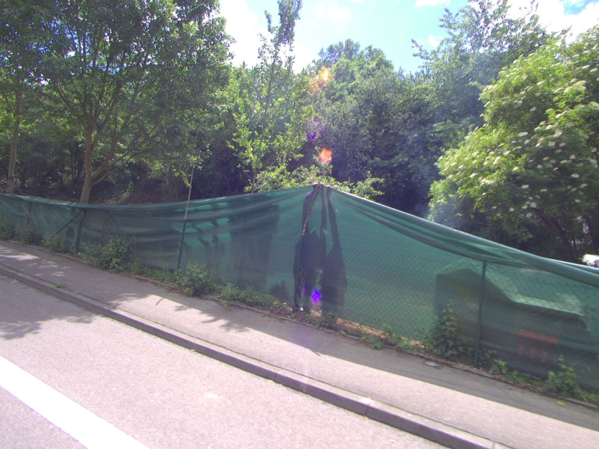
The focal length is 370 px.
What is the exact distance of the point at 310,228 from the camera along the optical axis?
6.02 meters

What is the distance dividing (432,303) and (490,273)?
0.81 meters

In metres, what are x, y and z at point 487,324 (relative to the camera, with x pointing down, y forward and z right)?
(1.20, 4.54, 2.34)

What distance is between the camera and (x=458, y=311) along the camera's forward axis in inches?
179

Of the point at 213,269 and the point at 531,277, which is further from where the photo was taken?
the point at 213,269

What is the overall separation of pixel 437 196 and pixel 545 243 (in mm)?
4954

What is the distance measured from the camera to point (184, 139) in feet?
30.9

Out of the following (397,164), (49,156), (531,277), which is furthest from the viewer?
(49,156)

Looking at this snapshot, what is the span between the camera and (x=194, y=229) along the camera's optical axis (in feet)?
24.4

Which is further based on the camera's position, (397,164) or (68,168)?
(68,168)

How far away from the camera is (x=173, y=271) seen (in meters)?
7.63

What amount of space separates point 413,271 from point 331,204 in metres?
1.57

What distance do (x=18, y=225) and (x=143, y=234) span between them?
6.16 meters

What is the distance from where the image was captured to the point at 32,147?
25.6 meters

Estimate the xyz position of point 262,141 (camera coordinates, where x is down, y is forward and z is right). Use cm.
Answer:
(-202, 940, -92)

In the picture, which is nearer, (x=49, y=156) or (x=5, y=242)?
(x=5, y=242)

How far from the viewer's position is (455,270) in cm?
482

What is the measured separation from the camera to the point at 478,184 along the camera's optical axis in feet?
28.2

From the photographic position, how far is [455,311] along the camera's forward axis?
4.57m

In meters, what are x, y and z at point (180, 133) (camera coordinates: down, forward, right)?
(-2.16, 9.19, -2.93)

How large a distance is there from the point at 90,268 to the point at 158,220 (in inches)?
80.4

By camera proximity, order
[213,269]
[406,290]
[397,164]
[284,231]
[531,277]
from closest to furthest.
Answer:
[531,277] < [406,290] < [284,231] < [213,269] < [397,164]

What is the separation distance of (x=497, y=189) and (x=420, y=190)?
1358 cm
